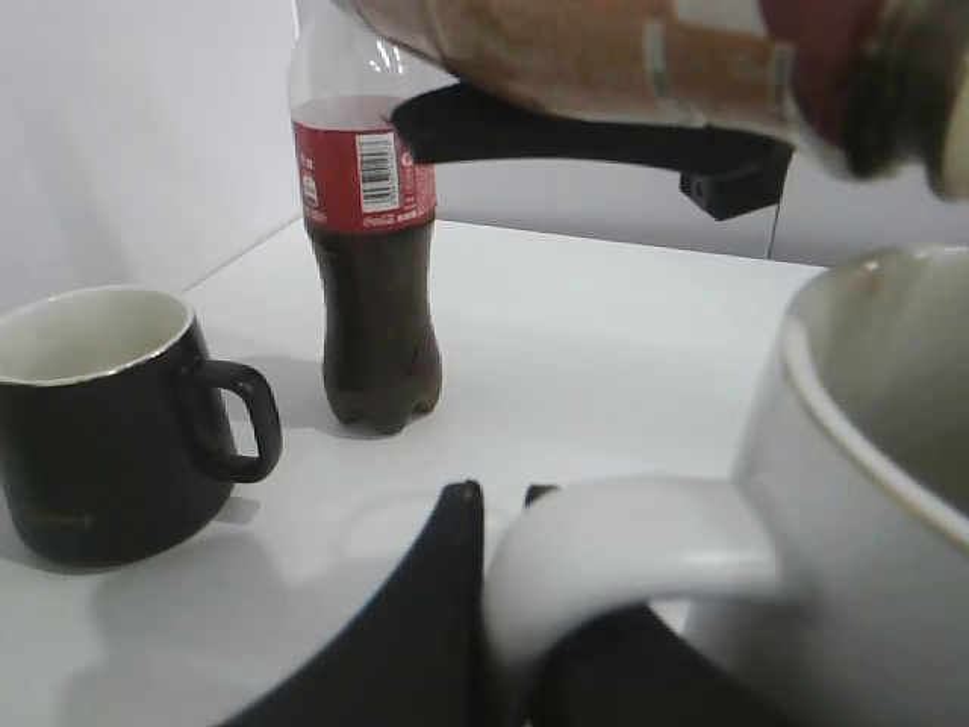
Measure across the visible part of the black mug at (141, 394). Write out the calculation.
Physical size ~ 11.8 cm
Edge pixels: (141, 288), (141, 559)
Apparent size = 559 - 288 = 271 px
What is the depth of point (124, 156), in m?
0.466
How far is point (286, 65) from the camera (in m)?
0.621
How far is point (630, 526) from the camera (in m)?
0.076
